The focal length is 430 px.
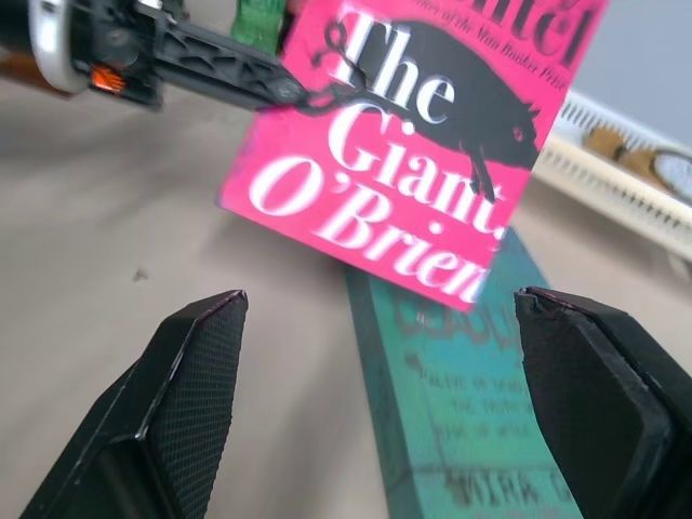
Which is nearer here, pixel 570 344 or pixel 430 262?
pixel 570 344

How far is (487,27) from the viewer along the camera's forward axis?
20.3cm

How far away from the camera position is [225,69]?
18.6 cm

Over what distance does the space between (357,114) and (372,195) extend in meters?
0.039

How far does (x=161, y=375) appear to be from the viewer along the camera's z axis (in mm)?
64

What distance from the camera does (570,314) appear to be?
7.7cm

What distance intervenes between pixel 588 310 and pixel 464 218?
0.488 feet

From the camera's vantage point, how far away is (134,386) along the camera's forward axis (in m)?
0.063

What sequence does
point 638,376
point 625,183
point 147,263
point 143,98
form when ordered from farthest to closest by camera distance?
point 625,183 → point 147,263 → point 143,98 → point 638,376

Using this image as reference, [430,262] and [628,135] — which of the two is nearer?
[430,262]

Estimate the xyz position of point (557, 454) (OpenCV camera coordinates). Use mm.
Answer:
(42, 38, 80)

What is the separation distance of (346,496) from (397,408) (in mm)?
48

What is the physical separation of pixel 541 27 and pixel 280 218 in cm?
16.1

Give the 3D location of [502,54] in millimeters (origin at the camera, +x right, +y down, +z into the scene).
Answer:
(81, -101, 207)

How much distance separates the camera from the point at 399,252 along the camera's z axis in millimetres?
219

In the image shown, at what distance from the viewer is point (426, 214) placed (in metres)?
0.216

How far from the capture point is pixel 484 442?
0.213 meters

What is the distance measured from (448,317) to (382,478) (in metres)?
0.102

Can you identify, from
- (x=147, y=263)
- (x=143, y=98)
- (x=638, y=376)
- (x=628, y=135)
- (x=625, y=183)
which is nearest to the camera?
(x=638, y=376)

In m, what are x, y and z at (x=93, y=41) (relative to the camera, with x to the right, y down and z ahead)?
(-0.101, -0.089, 0.172)

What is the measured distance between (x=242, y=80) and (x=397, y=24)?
77 mm

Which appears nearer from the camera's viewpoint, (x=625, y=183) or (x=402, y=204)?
(x=402, y=204)

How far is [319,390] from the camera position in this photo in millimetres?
235
